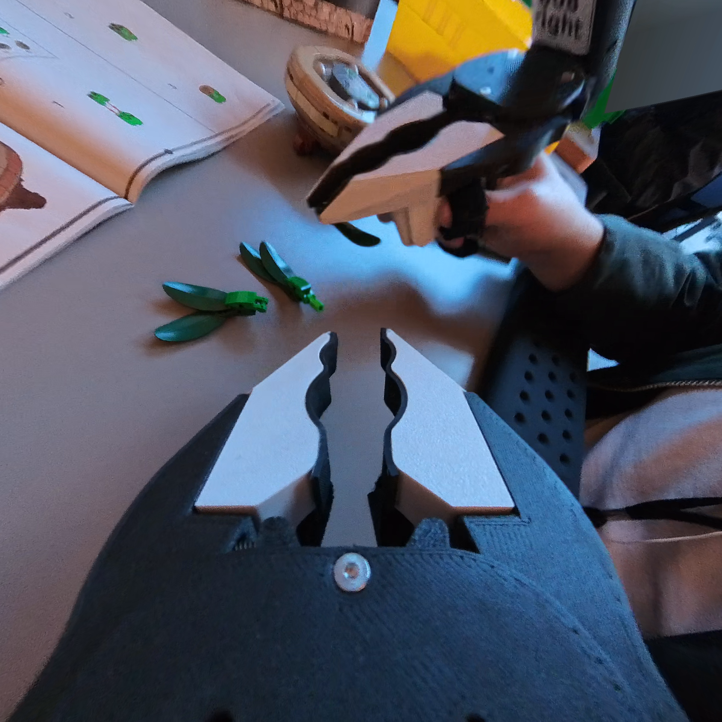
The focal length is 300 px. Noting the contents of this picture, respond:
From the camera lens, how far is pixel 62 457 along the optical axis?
12.5 centimetres

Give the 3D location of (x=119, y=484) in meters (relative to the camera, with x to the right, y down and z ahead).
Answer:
(-0.103, 0.053, 0.129)

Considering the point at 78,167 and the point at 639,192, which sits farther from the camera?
the point at 639,192

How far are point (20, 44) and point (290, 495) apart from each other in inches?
12.05

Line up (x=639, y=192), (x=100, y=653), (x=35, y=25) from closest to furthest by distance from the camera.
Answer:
(x=100, y=653), (x=35, y=25), (x=639, y=192)

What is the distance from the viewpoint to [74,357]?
141 mm

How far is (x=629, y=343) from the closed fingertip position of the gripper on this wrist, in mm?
316

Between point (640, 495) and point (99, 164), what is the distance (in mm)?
418

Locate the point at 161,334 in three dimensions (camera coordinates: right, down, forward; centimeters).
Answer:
(-10.2, -1.4, 15.5)

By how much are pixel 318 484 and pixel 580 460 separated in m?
0.238

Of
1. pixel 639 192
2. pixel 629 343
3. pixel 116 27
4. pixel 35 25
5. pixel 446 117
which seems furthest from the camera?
pixel 639 192

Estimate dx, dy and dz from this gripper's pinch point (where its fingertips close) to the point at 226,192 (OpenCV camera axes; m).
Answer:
(-0.096, -0.106, 0.065)

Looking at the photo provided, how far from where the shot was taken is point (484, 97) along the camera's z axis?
165mm

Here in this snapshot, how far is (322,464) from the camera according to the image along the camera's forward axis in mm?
74

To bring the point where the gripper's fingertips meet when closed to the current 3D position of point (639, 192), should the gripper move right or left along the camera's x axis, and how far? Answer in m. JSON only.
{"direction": "right", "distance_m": 0.744}

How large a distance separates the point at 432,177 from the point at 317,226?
115mm

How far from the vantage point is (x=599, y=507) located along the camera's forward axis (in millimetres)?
237

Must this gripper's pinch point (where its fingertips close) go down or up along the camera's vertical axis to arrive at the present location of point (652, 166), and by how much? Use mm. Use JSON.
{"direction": "up", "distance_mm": 473}

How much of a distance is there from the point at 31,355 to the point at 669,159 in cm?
118.9

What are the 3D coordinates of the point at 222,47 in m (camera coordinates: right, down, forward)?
(-0.130, -0.294, 0.284)

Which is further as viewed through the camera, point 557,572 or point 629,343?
point 629,343

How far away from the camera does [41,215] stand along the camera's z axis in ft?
0.510

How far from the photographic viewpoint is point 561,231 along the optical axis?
242 mm

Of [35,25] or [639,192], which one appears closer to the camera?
[35,25]

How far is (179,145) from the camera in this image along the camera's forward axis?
0.203 m

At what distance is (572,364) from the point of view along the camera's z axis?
27.8cm

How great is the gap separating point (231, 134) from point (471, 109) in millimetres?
179
